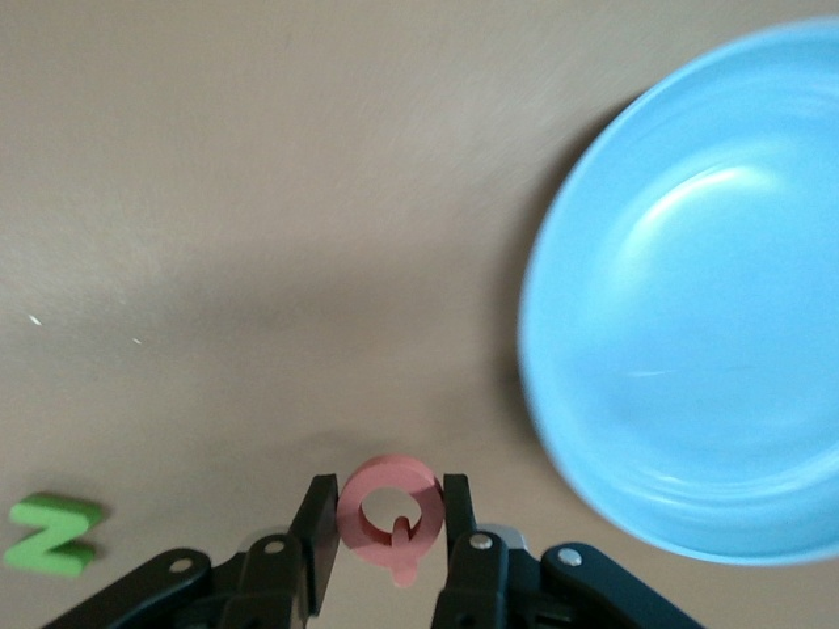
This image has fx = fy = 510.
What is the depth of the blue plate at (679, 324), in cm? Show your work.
Actual size ≈ 18.5 cm
Edges: (679, 71), (679, 552)
Size in pixels = 552 - 71 = 481 px
Distance = focal length * actual size / size in pixels = 510 * 18.5 / 481 = 19.6 cm
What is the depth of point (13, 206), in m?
0.195
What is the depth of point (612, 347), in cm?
20.6
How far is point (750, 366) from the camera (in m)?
0.211
